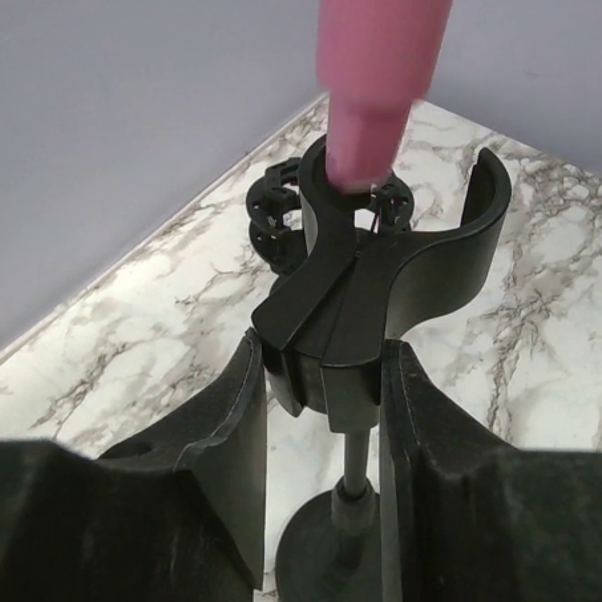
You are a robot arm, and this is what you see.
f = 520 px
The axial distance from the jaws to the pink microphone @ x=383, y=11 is 3.9 cm.
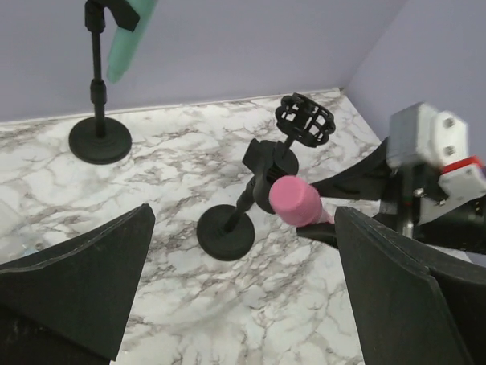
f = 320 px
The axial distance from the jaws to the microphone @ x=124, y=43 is 32.4 cm.
